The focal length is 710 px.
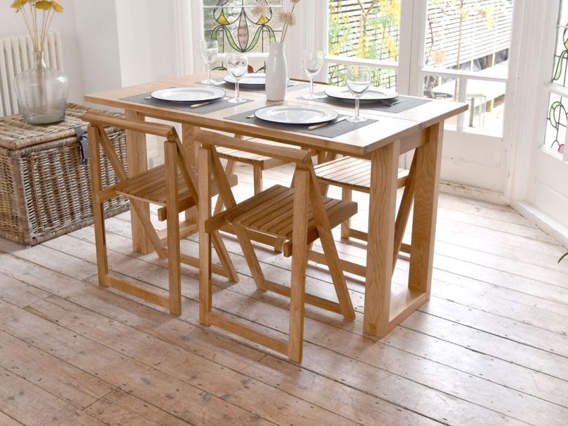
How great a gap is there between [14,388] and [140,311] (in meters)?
0.62

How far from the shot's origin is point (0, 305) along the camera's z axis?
116 inches

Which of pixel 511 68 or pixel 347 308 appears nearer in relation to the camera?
pixel 347 308

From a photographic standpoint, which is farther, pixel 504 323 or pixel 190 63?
pixel 190 63

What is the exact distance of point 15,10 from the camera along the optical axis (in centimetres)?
393

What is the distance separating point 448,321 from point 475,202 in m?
1.44

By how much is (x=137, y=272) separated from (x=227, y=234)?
1.89 feet

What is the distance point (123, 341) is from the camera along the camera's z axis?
2674 mm

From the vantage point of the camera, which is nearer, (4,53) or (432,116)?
(432,116)

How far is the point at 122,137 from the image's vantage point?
3.83 metres

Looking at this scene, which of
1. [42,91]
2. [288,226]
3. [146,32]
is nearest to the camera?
[288,226]

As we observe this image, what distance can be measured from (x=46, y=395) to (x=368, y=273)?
1.20 metres

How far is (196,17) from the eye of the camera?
4378 mm

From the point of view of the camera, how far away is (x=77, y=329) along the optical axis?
276 cm

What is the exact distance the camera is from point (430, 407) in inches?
91.0

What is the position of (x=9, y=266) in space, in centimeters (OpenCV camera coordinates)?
(-128, 25, 330)

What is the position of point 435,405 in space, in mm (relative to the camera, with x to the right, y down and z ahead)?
(490, 621, 2320)

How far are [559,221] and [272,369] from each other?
1915 mm

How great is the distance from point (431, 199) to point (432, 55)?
1.56 meters

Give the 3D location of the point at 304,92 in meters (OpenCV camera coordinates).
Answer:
(0.09, -0.53, 3.11)

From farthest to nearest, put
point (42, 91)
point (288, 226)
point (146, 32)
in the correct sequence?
point (146, 32) > point (42, 91) > point (288, 226)

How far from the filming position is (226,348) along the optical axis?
8.62 ft

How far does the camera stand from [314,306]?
2934mm
